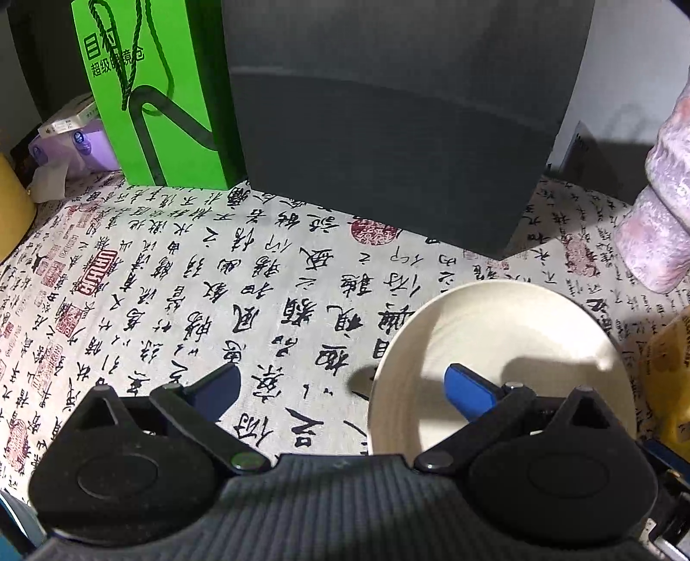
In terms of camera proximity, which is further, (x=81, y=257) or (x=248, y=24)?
(x=81, y=257)

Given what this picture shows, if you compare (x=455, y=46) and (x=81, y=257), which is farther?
(x=81, y=257)

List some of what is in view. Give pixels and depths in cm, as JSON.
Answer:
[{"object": "green paper bag", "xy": [147, 86], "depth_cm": 23.2}, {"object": "white plate", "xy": [495, 345], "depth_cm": 22.0}, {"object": "big dark box", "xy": [388, 121], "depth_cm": 20.8}, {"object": "table", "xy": [173, 280], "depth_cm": 26.1}]

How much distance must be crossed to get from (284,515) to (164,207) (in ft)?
1.19

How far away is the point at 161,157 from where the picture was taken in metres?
0.31

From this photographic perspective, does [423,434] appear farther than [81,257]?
No

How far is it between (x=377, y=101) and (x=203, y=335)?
215 mm

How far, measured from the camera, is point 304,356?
221mm

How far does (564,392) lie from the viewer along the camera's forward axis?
191mm

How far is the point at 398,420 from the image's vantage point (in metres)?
0.18

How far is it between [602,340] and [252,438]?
0.877ft

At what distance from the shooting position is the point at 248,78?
219 millimetres

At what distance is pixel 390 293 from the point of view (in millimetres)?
249

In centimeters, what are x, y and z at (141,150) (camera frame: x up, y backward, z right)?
(16.2, -30.4, -24.1)

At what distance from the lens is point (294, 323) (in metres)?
0.23

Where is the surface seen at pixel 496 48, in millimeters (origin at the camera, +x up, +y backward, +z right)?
(142, -135, 91)

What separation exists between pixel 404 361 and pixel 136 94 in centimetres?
36.0

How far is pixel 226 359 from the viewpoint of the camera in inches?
8.61
